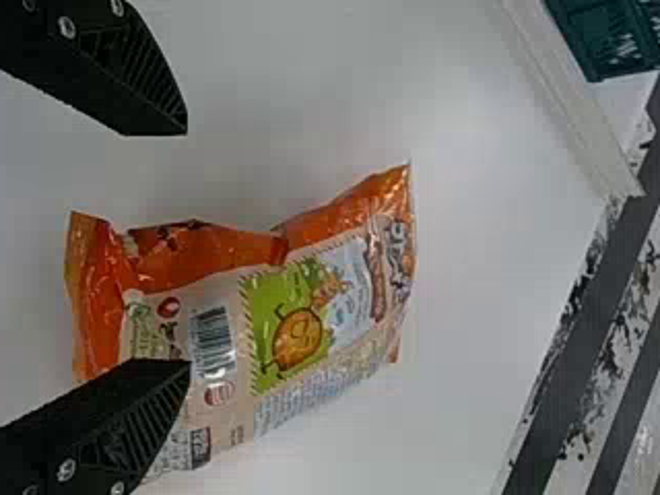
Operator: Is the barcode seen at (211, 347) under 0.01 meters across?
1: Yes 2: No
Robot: 2: No
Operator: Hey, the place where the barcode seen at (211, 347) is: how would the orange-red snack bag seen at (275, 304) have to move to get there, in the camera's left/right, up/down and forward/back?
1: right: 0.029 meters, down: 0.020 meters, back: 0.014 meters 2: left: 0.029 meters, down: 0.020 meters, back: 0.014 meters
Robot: 2: left: 0.029 meters, down: 0.020 meters, back: 0.014 meters
